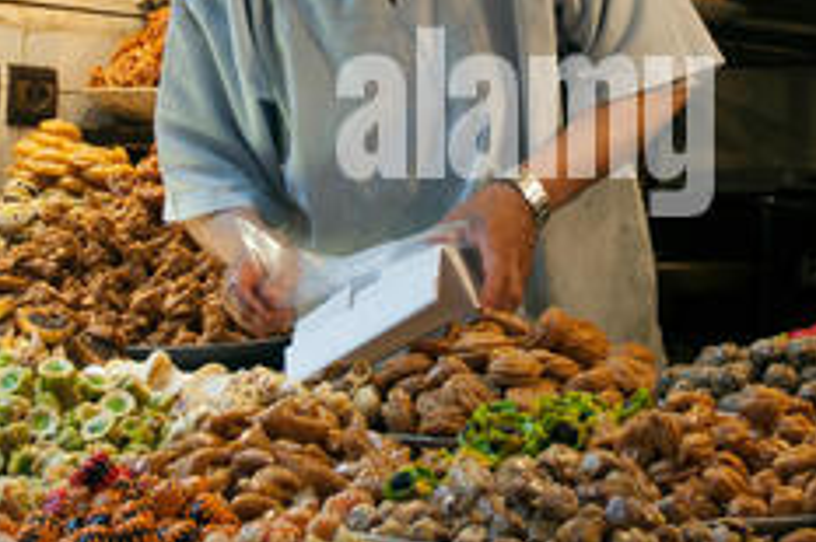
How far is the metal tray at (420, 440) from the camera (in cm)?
204.3
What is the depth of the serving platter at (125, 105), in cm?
516.2
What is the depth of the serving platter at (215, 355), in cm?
325.1
